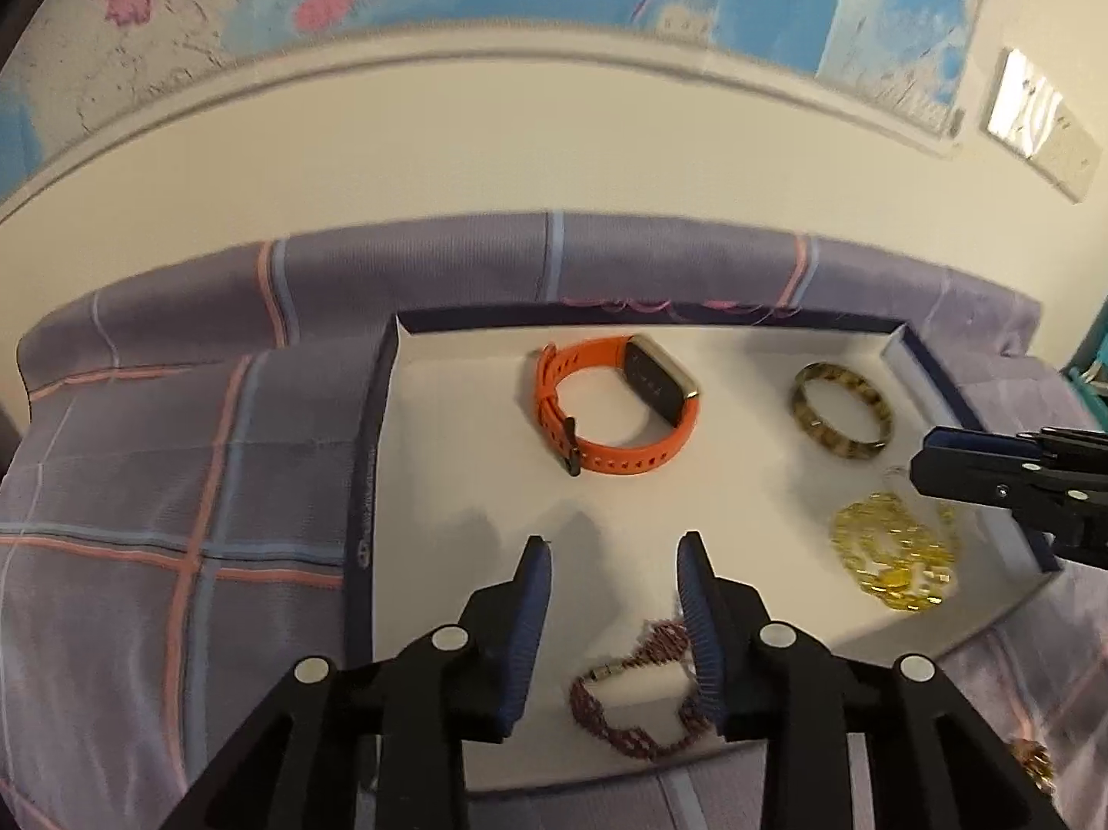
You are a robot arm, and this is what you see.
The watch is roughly 65 mm across.
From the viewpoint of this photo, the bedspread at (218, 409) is 169 mm away.
